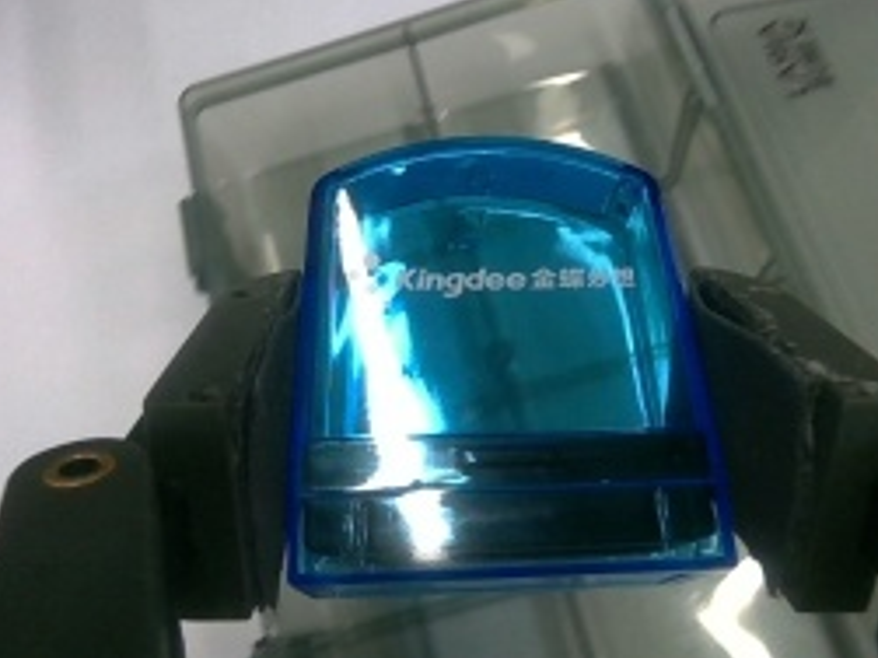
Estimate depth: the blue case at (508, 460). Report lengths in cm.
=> 8.2cm
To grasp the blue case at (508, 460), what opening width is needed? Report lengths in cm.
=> 4.7cm
